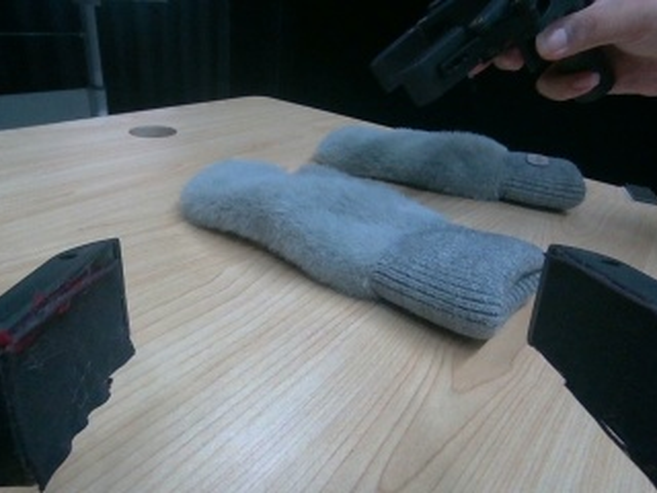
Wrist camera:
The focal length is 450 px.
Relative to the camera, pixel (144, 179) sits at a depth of 34.7 centimetres.
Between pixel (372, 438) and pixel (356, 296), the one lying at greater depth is pixel (356, 296).
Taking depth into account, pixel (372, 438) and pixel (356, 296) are 8.9 centimetres apart.
